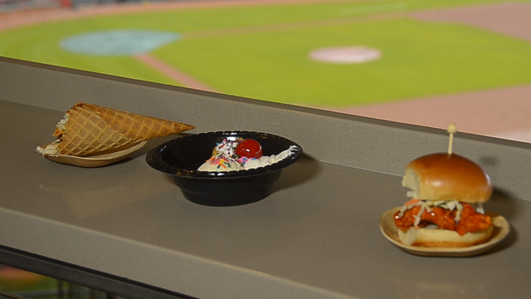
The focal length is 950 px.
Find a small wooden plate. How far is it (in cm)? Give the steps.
Pixel: (443, 252)
Edges: (382, 233), (501, 240)
Apparent span = √((501 − 382)² + (240 − 233)²) = 119 px
Physical span ≈ 11.7 cm
Distance = focal length × physical span / apparent span = 950 × 11.7 / 119 = 93.4 cm
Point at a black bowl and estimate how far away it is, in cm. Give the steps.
Pixel: (221, 183)
Edges: (148, 163), (295, 161)
Apparent span = √((295 − 148)² + (163 − 161)²) = 147 px
Physical span ≈ 15.9 cm
Distance = focal length × physical span / apparent span = 950 × 15.9 / 147 = 102.8 cm
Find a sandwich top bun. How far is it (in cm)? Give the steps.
Pixel: (447, 178)
Edges: (406, 174), (491, 185)
Apparent span = √((491 − 406)² + (185 − 174)²) = 86 px
Physical span ≈ 8.2 cm
Distance = focal length × physical span / apparent span = 950 × 8.2 / 86 = 90.6 cm
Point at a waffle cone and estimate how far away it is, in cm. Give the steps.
Pixel: (105, 131)
Edges: (37, 148), (193, 126)
Apparent span = √((193 − 37)² + (148 − 126)²) = 158 px
Physical span ≈ 18.4 cm
Distance = focal length × physical span / apparent span = 950 × 18.4 / 158 = 110.6 cm
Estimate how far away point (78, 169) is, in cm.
114.3
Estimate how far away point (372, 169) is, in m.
1.140
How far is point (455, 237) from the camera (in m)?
0.898
